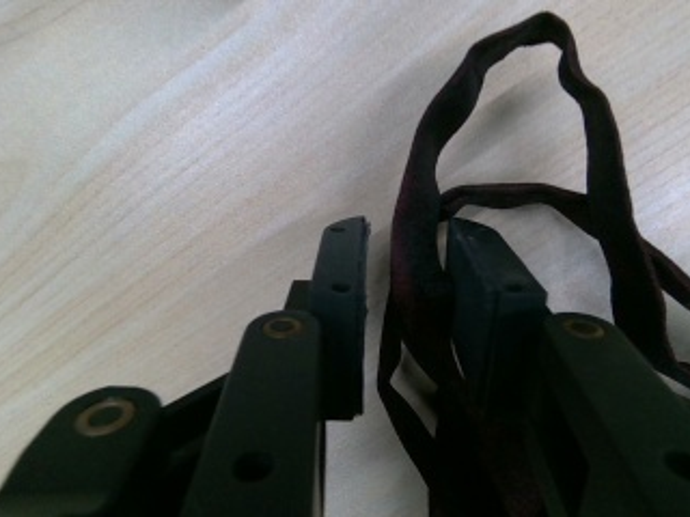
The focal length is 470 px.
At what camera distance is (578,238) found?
0.11 m

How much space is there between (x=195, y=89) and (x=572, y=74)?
86 mm

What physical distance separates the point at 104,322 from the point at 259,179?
0.06m

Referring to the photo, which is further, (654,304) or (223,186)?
(223,186)

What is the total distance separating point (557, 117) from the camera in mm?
104

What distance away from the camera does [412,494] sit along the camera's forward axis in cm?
12.1

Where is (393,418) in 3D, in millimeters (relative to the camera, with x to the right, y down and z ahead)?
(12, 39, 113)

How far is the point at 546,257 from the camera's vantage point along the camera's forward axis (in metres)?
0.11

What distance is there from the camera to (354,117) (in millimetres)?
111

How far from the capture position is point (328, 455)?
12.3 centimetres

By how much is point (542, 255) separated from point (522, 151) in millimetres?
25

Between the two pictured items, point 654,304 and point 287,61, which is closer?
point 654,304

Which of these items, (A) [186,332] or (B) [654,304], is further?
(A) [186,332]

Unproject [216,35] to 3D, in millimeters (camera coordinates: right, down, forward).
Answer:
(-31, -54, 114)

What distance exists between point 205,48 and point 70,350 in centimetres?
8.8

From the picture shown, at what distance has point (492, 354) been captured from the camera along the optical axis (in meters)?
0.08

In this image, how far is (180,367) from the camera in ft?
0.42
